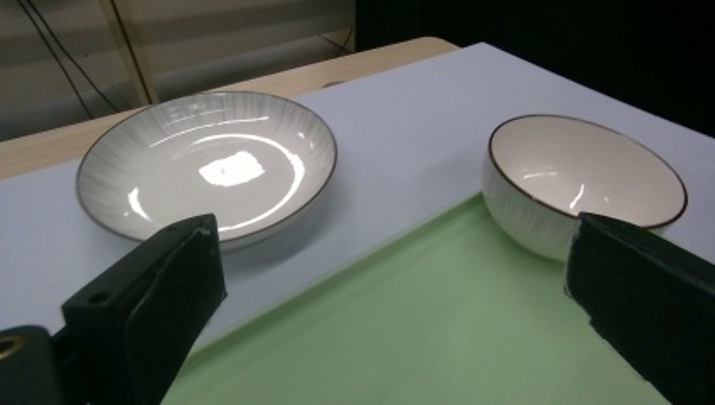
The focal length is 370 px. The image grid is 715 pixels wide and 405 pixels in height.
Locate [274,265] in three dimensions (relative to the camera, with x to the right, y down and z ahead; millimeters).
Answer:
(-55, 41, 240)

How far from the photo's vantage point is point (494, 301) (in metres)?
0.227

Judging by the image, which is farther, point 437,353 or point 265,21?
point 265,21

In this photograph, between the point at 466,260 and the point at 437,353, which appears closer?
the point at 437,353

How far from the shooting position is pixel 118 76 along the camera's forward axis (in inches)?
49.00

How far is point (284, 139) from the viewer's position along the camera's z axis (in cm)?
32.1

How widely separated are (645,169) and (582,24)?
62.5cm

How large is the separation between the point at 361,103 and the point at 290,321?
25.8 cm

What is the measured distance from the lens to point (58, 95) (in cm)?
115.0

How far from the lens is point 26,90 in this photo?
109.4 cm

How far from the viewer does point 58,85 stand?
44.65 inches

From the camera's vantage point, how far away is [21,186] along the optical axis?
0.278 m

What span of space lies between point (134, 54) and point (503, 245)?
141.7 centimetres

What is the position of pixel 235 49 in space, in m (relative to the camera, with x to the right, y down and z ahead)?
(-0.484, -0.604, 1.439)

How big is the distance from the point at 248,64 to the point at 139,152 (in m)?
1.584

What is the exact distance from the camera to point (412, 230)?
0.249 m

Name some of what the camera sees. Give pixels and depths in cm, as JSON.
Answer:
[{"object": "small white bowl", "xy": [582, 181], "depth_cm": 27.5}, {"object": "wide shallow white plate", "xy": [206, 159], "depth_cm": 30.3}]

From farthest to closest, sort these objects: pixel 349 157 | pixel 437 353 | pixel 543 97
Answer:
1. pixel 543 97
2. pixel 349 157
3. pixel 437 353
